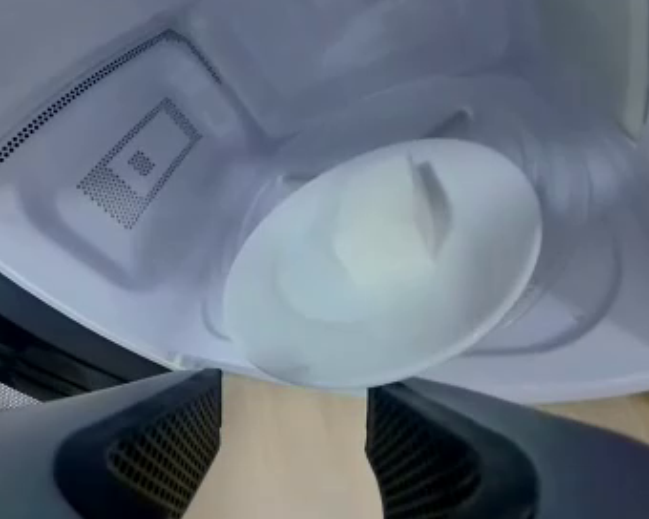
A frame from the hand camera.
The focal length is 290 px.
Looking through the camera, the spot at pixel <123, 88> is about 0.172 m away.
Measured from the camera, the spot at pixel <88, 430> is 0.051 m away.
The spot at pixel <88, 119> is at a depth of 0.152 m.
